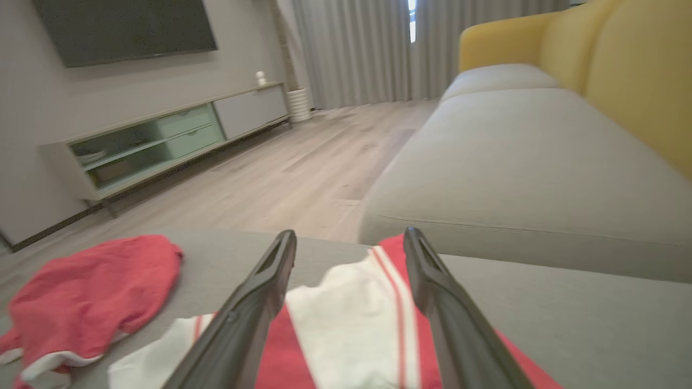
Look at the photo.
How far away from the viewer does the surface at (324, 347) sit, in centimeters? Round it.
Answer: 21
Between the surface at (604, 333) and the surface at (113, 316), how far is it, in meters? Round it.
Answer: 0.45
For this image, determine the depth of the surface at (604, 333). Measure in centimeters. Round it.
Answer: 20
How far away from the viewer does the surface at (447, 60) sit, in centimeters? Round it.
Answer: 291
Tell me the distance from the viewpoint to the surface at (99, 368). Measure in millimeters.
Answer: 241
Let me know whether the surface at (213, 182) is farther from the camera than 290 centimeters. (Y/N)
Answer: N
